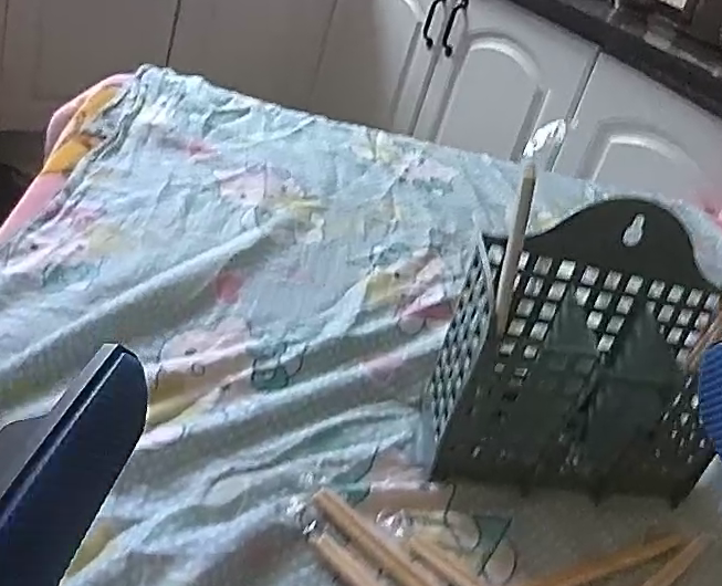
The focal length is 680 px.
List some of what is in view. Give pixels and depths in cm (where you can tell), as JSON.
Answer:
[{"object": "light blue cartoon-print cloth", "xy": [216, 304], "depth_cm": 44.2}, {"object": "dark green mesh utensil basket", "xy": [575, 370]}]

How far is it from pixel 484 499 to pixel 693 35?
121.9 centimetres

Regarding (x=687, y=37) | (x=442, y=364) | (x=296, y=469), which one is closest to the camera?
(x=296, y=469)

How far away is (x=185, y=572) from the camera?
27.4 cm

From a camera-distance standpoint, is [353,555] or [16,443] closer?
[16,443]

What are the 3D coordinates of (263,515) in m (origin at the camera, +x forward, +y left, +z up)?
(0.312, 0.047, -0.107)

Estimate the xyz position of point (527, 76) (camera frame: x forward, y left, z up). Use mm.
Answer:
(1141, -296, 380)

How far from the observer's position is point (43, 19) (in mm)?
1290

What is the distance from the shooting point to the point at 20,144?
4.791 ft

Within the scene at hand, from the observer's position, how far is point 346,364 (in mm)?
431

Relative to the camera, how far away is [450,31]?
129.5 cm

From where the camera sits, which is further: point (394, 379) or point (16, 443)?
point (394, 379)

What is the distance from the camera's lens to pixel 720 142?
848 mm

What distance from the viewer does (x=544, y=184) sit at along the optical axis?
75.9 cm

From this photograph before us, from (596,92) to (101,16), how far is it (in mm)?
1063

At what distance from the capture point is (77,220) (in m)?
0.465

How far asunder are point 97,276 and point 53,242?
0.163ft

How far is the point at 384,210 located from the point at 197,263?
20.5 cm
